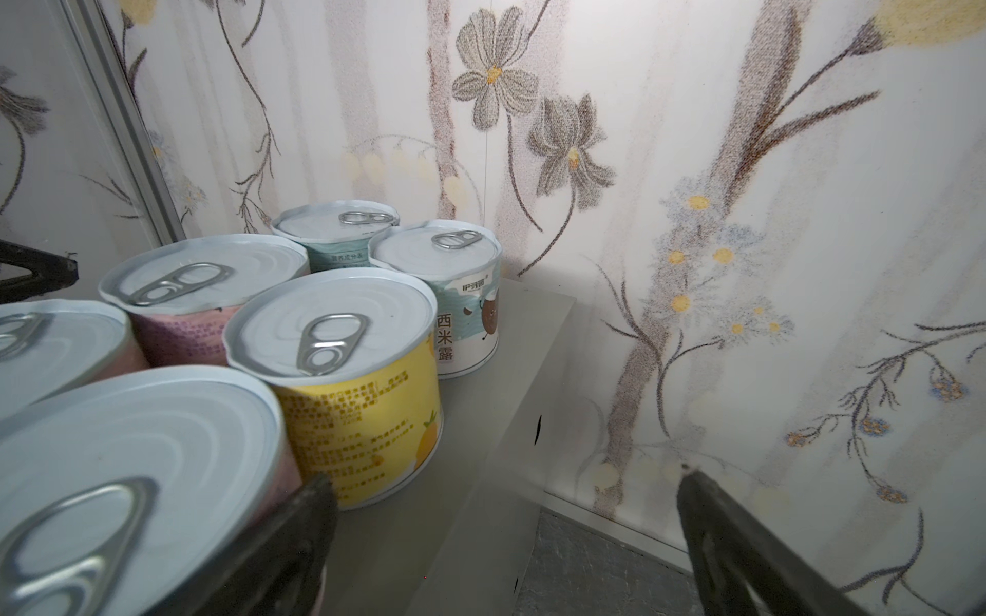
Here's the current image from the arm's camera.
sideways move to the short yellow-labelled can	49 millimeters left
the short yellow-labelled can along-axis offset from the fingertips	24 millimeters
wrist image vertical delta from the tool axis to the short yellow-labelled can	19 millimeters up
